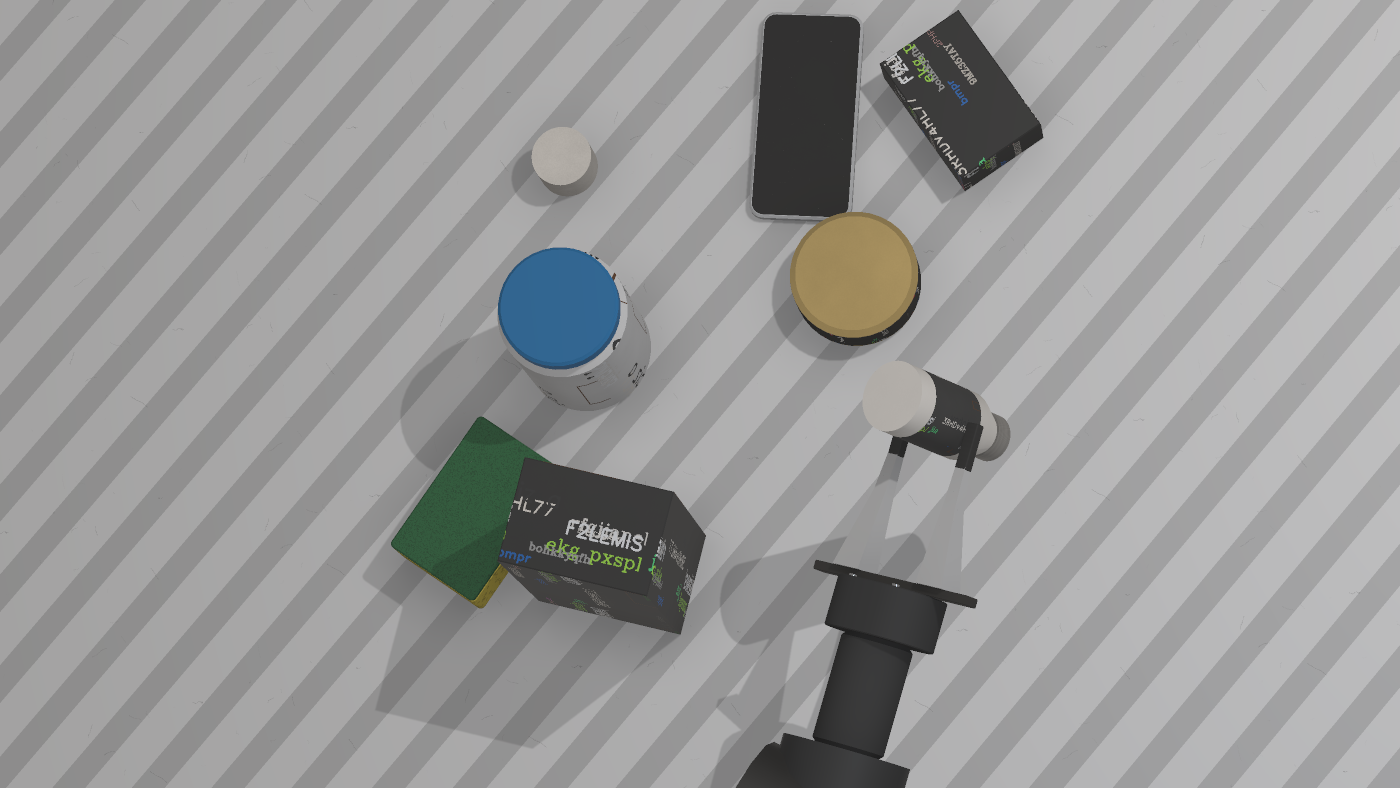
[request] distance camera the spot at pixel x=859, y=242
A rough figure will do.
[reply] about 10 ft
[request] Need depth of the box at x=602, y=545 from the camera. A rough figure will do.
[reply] about 9 ft
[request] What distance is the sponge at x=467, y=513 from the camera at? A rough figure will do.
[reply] about 10 ft
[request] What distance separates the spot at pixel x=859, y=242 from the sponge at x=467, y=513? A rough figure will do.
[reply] about 1 ft
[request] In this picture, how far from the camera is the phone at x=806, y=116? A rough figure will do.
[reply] about 10 ft
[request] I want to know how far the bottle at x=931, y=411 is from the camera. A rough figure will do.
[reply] about 9 ft
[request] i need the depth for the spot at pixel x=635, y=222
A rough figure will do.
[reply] about 10 ft
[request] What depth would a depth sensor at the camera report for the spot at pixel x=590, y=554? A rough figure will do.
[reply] about 9 ft
